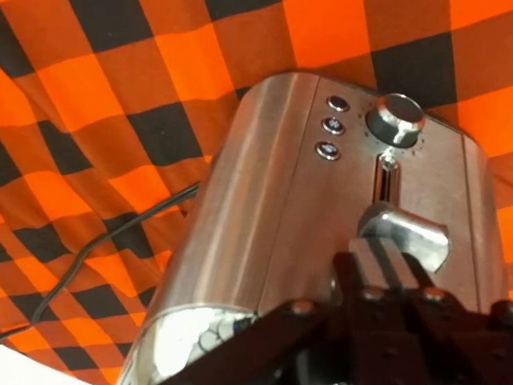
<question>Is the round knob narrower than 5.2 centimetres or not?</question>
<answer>yes</answer>
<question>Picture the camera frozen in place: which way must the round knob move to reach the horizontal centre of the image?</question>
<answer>left</answer>
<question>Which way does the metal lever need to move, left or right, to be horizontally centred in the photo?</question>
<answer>left</answer>
